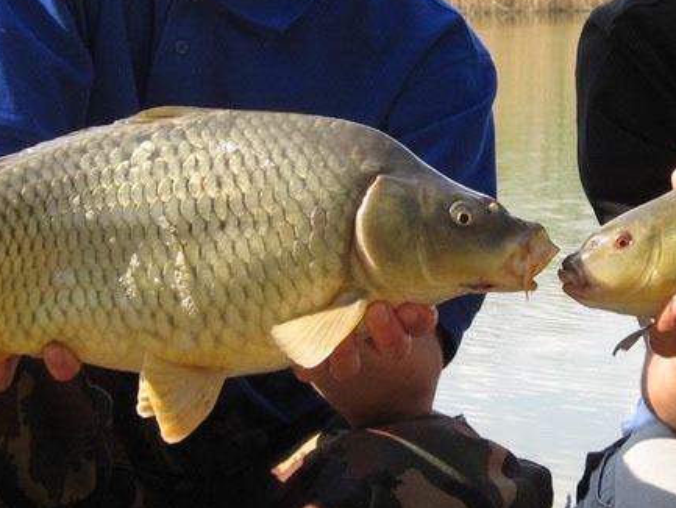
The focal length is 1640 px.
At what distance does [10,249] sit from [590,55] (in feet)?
2.19

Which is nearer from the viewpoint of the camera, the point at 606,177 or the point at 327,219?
the point at 327,219

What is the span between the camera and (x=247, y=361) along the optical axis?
1.45m

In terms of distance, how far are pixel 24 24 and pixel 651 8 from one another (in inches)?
26.5

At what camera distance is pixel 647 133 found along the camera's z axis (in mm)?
1727

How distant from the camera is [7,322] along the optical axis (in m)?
1.47

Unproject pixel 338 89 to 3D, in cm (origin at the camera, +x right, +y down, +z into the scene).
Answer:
(0, -18, 181)

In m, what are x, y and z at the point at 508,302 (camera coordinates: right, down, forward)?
(0.39, 0.11, 3.73)

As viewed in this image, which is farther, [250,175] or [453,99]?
[453,99]

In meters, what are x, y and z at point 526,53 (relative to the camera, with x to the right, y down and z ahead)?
(1.01, -1.07, 8.69)

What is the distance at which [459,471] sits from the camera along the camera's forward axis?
1.57 metres

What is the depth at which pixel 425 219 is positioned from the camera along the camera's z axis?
140cm

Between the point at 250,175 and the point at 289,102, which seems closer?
the point at 250,175

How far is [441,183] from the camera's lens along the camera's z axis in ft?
4.69

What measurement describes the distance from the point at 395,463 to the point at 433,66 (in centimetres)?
49

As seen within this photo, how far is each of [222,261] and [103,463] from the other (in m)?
0.33

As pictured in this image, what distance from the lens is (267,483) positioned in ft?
5.44

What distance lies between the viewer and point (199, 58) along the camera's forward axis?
1.81 meters

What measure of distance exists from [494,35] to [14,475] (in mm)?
8420

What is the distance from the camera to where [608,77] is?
1.74 m

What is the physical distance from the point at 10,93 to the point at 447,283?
571 mm
